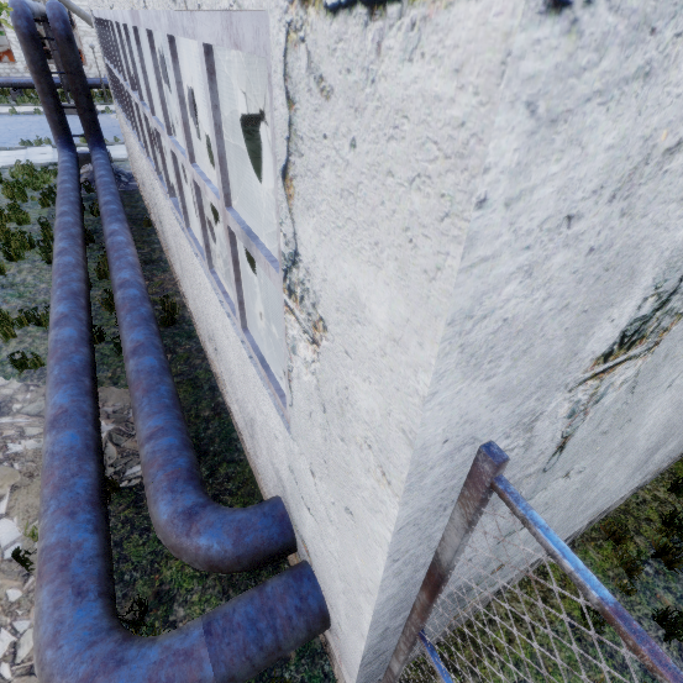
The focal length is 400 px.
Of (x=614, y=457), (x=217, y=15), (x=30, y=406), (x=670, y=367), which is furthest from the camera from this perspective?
(x=30, y=406)

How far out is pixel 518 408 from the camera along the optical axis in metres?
1.61

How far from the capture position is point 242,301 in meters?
3.66

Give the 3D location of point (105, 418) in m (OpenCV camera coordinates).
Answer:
(-3.74, 1.21, 6.43)

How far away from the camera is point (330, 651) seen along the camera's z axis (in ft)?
12.9

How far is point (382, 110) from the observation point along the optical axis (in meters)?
1.01

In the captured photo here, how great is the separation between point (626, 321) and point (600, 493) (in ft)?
10.8

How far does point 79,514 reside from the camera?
3.96 m

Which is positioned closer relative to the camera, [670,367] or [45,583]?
[670,367]

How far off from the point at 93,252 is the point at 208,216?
8.30 meters

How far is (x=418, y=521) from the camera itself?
1.80 m

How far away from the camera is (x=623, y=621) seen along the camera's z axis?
1.03 metres

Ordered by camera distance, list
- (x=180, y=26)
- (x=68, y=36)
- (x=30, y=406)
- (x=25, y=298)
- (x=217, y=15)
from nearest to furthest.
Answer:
(x=217, y=15), (x=180, y=26), (x=30, y=406), (x=25, y=298), (x=68, y=36)

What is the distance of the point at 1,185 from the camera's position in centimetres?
1429

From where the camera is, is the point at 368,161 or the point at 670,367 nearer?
the point at 368,161

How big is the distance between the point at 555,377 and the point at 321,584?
2.85m

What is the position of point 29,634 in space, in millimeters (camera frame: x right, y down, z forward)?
(-3206, 3000, 4257)

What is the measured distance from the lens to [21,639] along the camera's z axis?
4.22 m

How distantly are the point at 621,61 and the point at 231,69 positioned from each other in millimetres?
18737

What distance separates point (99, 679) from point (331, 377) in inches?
121

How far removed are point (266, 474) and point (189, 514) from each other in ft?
3.11

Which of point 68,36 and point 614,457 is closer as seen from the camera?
point 614,457

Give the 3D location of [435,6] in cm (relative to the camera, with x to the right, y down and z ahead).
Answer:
(19, -68, 77)
